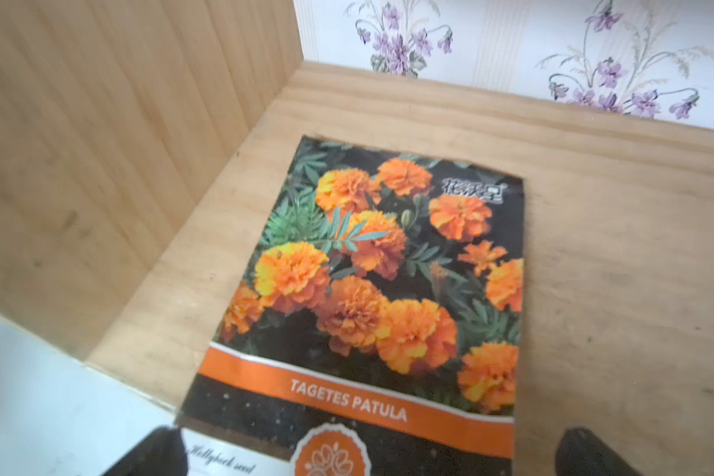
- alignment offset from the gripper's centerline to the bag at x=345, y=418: left by 7 mm and down by 25 mm
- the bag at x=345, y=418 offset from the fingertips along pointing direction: 28 mm
